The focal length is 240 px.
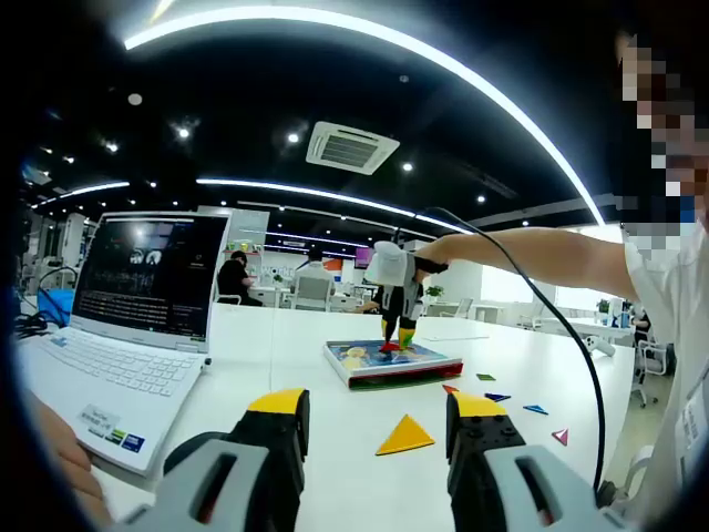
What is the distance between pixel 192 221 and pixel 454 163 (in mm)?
2819

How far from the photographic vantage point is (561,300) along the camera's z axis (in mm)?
2479

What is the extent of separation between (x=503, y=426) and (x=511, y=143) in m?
2.745

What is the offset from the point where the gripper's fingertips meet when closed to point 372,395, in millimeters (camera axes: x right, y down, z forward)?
(7, 76, 115)

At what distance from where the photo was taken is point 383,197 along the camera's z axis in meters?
3.488

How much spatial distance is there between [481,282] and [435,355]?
3.754 m

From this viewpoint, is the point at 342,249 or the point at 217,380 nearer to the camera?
the point at 217,380

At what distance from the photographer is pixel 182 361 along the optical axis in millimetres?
202

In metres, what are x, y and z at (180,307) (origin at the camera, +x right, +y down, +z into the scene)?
(-0.279, 0.039, 0.261)

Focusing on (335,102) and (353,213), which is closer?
(335,102)

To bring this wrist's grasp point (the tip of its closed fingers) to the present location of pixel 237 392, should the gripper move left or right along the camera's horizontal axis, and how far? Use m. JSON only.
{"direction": "left", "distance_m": 0.134}

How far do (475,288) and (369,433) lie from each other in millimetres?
4011

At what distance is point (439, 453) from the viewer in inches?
5.48

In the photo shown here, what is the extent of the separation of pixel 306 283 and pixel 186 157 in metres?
2.718

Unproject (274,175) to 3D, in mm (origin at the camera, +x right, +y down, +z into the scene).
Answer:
(-1389, -1546, 2989)

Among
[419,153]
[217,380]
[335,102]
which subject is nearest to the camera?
[217,380]

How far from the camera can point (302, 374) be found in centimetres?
27.5

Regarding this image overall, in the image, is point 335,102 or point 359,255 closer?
point 335,102

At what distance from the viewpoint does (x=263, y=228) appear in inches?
134.24

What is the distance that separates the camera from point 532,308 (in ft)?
8.507

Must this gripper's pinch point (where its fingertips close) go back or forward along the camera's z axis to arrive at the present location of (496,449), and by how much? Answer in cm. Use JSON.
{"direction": "back", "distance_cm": 7.1}

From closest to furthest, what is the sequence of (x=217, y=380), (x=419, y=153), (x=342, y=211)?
(x=217, y=380) < (x=419, y=153) < (x=342, y=211)

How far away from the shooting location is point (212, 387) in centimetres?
19.1

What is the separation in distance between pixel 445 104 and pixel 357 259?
308.0 centimetres

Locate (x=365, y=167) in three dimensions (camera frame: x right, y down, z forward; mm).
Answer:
(-44, -1293, 2460)

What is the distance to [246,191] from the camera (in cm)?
339.0

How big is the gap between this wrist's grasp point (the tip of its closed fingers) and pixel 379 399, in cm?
13.2
